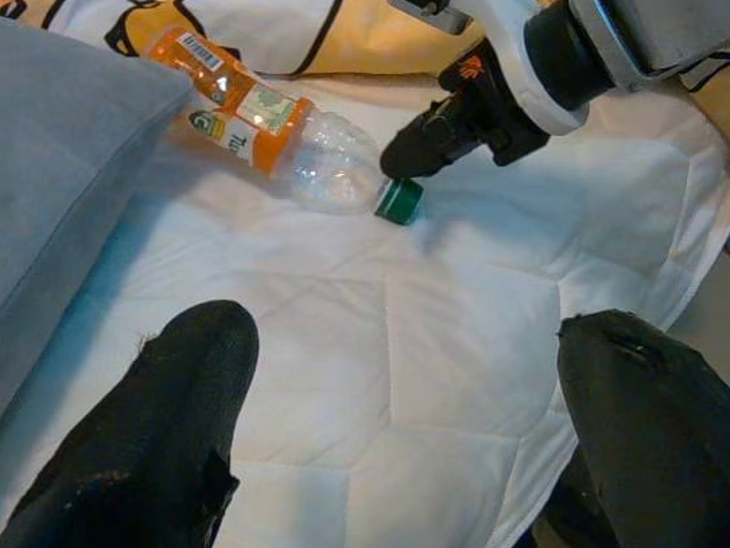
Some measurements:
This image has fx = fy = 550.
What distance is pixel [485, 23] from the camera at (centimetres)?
Roughly 23.4cm.
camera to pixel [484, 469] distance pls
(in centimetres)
Roughly 28.6cm from the viewpoint.
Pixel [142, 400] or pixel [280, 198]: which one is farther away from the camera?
pixel [280, 198]
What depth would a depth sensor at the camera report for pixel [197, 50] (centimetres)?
31.3cm or so.
